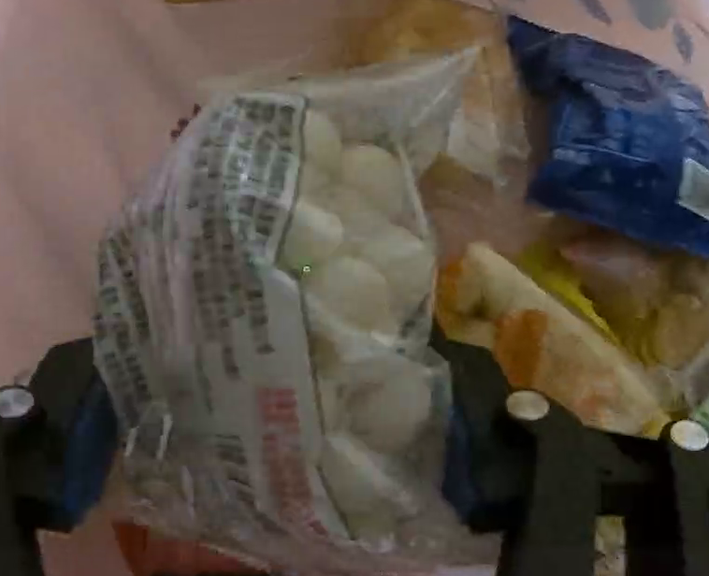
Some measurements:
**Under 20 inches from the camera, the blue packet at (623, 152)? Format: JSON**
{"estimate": true}

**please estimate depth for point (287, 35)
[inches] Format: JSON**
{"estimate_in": 7.9}

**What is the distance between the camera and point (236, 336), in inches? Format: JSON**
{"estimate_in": 3.2}

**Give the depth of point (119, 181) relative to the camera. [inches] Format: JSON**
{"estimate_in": 6.9}

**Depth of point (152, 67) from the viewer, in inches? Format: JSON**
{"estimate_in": 7.3}

